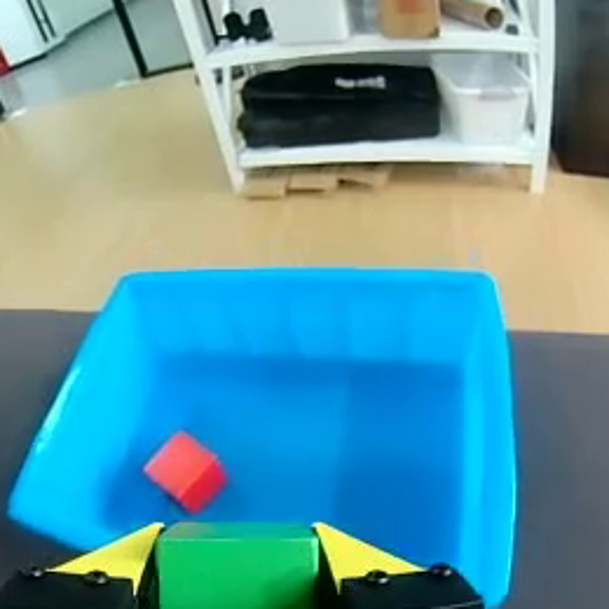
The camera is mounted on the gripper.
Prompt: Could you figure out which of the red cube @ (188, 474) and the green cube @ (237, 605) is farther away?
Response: The red cube is farther.

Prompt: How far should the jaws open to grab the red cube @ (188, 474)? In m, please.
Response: I'd say 0.040m.

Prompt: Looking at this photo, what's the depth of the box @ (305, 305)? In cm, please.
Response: That's 28.5cm.

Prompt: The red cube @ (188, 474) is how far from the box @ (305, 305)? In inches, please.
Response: approx 4.6in

